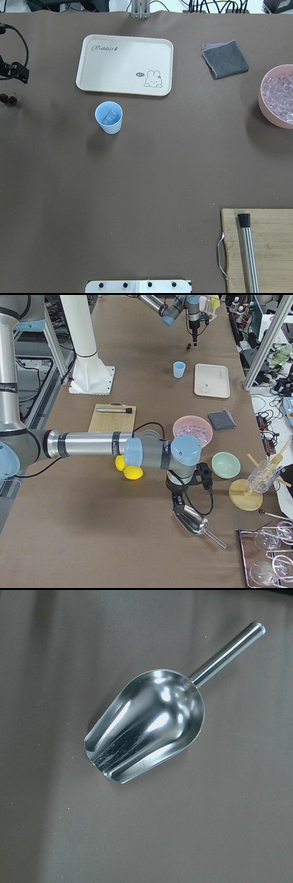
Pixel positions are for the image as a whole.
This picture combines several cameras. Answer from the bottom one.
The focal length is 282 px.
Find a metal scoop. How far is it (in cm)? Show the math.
Position in the image: (149, 733)
Edges: (153, 670), (203, 720)
Span in pixels = sqrt((203 - 153)^2 + (720 - 670)^2) = 71 px
Actual span: about 7.7 cm
Depth = focal length * actual span / span in pixels = 282 * 7.7 / 71 = 30.6 cm
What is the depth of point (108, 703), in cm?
35.0
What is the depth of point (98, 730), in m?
0.332
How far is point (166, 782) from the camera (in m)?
0.353
